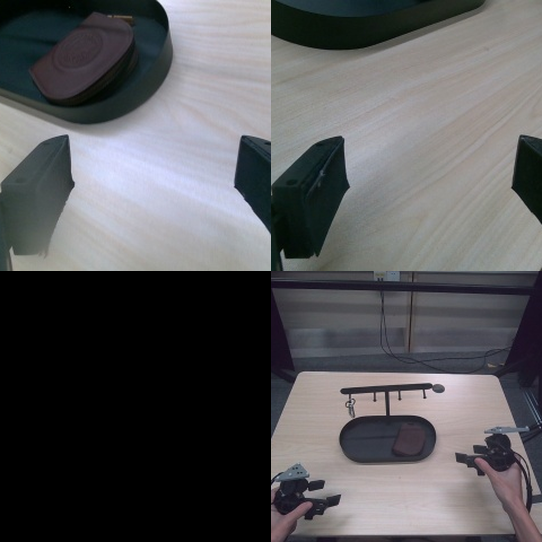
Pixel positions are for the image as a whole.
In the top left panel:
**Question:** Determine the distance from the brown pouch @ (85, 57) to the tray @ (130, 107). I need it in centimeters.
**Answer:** A string stretched from the brown pouch @ (85, 57) to the tray @ (130, 107) would measure 6.9 centimeters.

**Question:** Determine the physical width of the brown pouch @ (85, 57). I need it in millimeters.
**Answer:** The real width of the brown pouch @ (85, 57) is roughly 106 millimeters.

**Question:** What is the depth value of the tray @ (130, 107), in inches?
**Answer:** The distance from the camera to the tray @ (130, 107) is 8.7 inches.

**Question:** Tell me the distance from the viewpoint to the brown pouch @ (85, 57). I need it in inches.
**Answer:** Looking through the camera, the brown pouch @ (85, 57) is about 9.3 inches away.

